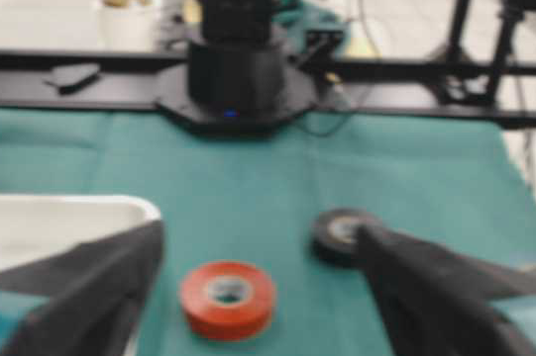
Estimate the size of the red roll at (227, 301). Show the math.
Physical span ≈ 7.4 cm
Edges: (181, 301), (274, 301)
Span in the image = 274 − 181 = 93 px
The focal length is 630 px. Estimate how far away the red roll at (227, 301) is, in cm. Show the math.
Distance = focal length × physical span ÷ span in the image = 630 × 7.4 ÷ 93 = 50.1 cm
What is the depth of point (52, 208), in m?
0.56
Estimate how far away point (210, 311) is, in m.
0.49
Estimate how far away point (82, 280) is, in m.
0.11
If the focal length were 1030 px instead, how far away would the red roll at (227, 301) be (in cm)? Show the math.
Distance = focal length × physical span ÷ span in the image = 1030 × 7.4 ÷ 93 = 82.0 cm
